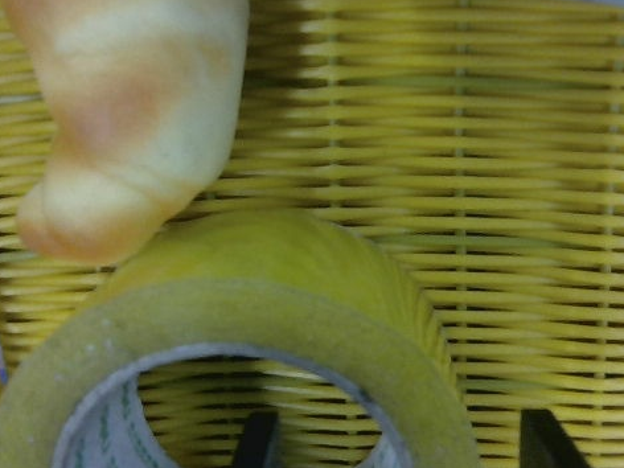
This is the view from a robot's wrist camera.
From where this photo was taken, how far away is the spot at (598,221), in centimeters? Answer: 16 cm
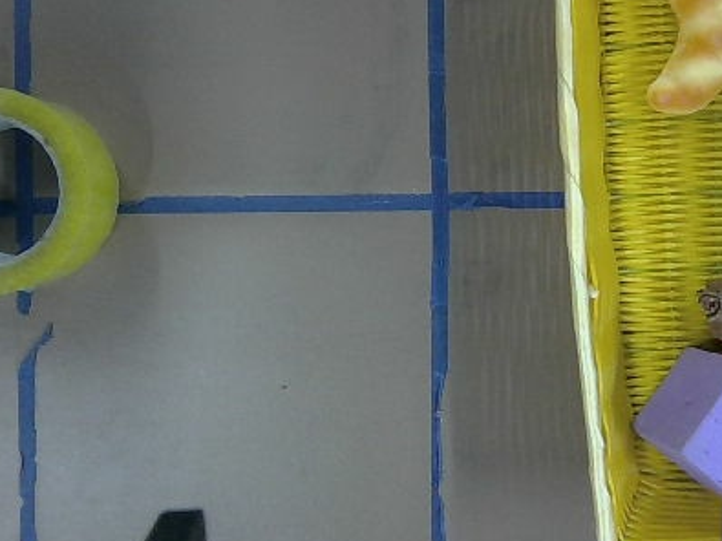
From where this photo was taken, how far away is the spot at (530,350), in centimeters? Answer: 50 cm
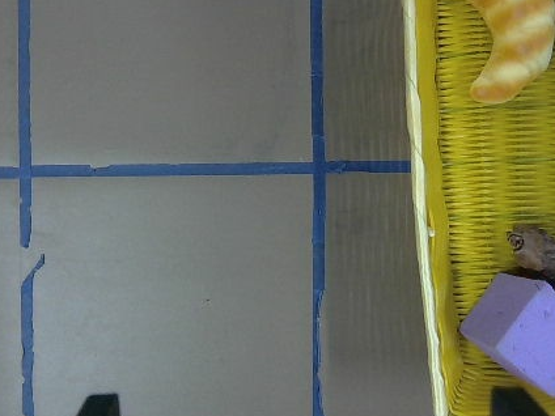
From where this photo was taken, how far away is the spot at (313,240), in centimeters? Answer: 50 cm
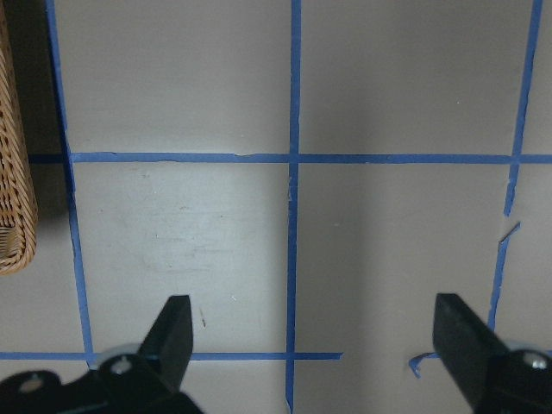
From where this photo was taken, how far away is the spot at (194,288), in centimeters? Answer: 46 cm
